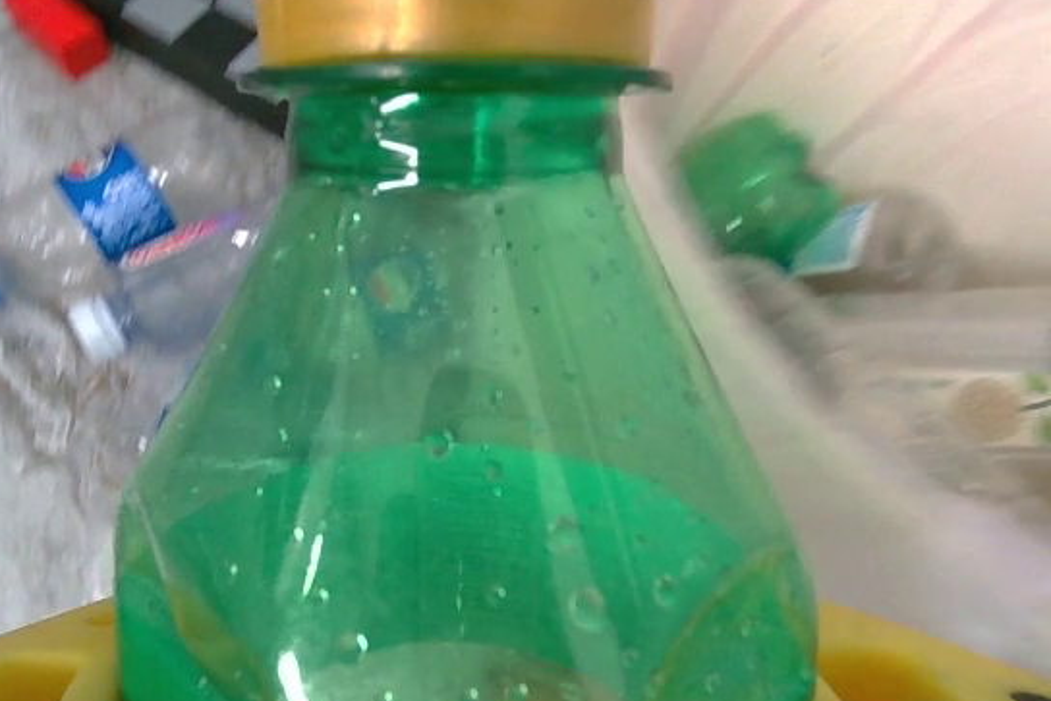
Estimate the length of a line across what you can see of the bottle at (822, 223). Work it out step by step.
Physical size ≈ 12.2 cm
Edges: (684, 147), (941, 288)
Apparent size = √((941 − 684)² + (288 − 147)²) = 293 px
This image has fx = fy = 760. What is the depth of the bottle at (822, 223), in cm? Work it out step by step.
Depth = focal length × physical size / apparent size = 760 × 12.2 / 293 = 31.6 cm
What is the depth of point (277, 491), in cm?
6.0
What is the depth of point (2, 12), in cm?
49.9
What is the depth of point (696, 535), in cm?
6.3
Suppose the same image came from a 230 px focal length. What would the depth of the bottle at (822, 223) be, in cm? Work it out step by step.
Depth = focal length × physical size / apparent size = 230 × 12.2 / 293 = 9.6 cm
